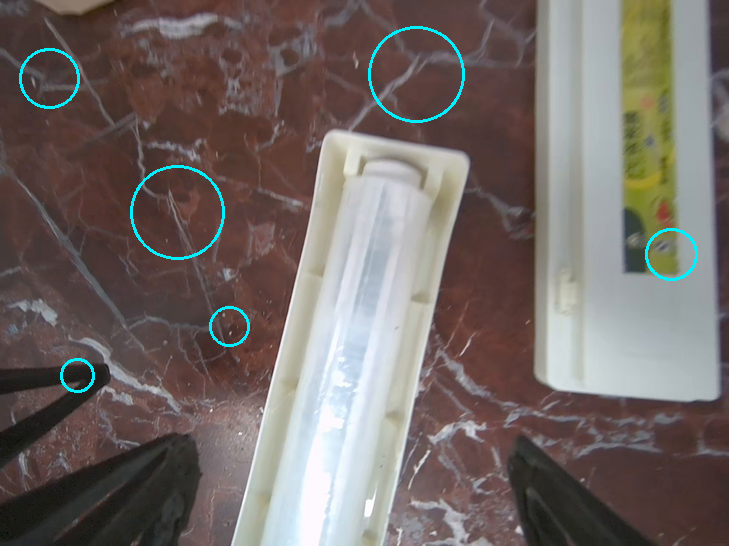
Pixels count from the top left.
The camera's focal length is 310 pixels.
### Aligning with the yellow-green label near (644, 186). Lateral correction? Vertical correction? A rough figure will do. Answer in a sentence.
The horizontal and vertical correction to target the yellow-green label near (644, 186) is 19 centimetres to the right and 4 centimetres up.

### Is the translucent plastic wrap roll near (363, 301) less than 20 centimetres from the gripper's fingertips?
Yes.

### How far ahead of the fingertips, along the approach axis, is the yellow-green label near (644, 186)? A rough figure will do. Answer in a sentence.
For the fingertips to be even with the yellow-green label near (644, 186), the arm must advance 14 centimetres.

